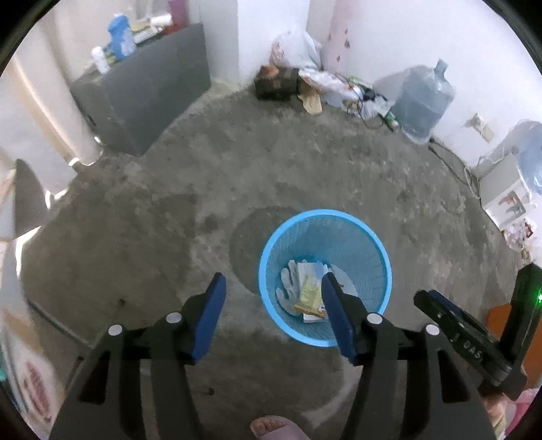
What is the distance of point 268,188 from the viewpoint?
652 mm

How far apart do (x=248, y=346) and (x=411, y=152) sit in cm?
104.6

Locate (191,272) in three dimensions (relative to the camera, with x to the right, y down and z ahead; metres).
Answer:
(-0.218, 0.120, 0.537)

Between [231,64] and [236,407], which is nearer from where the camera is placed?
[236,407]

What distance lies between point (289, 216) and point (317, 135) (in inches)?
15.56

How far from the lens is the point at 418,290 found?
545 millimetres

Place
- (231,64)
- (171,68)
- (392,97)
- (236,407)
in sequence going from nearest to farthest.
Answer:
(236,407) → (171,68) → (231,64) → (392,97)

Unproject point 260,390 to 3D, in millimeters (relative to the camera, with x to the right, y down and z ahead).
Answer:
(-26, 425, 429)

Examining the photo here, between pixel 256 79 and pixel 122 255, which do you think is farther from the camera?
pixel 256 79

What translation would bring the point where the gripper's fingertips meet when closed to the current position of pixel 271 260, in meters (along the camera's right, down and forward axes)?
(0.002, 0.023, 0.244)

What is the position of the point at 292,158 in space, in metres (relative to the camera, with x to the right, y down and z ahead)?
(0.077, -0.251, 0.708)

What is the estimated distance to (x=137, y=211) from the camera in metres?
0.596

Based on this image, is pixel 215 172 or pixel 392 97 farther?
pixel 392 97

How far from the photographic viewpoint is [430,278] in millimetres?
562

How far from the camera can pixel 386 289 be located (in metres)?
0.341

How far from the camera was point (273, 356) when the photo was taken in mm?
468

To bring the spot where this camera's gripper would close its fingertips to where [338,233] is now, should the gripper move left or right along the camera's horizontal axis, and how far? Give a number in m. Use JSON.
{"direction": "right", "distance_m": 0.147}

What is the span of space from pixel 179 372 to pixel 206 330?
0.030 meters

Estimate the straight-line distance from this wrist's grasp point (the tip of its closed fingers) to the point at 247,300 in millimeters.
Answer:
421

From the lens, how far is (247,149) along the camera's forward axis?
0.715m

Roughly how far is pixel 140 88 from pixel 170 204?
0.451 meters

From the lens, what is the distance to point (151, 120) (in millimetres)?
641

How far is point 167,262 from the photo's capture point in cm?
54.1

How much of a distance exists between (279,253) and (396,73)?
118.3 centimetres

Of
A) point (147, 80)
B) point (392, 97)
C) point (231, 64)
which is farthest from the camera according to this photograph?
point (392, 97)

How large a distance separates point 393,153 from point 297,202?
1.809 ft

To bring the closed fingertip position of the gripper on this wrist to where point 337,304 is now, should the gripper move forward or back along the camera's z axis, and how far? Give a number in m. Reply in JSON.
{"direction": "back", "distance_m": 0.040}
